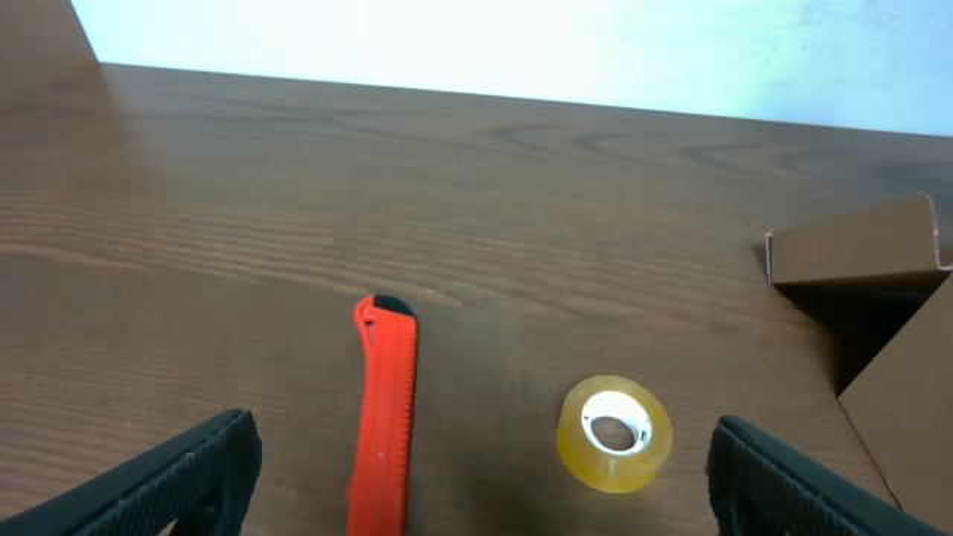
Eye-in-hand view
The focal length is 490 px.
1. Would a coin placed midway between the yellow tape roll and the red box cutter be on the left of the red box cutter in the photo?
A: no
B: yes
A
2. If the picture loses rows of pixels from its bottom, does the red box cutter outlast the yellow tape roll?
A: no
B: yes
B
3. Which way should I push the yellow tape roll to get it farther from the red box cutter: left or right, from the camera's view?
A: right
B: left
A
4. In a y-up frame laid over the photo, is the y component of the offset vector from the yellow tape roll toward the red box cutter positive or negative?
A: positive
B: negative
A
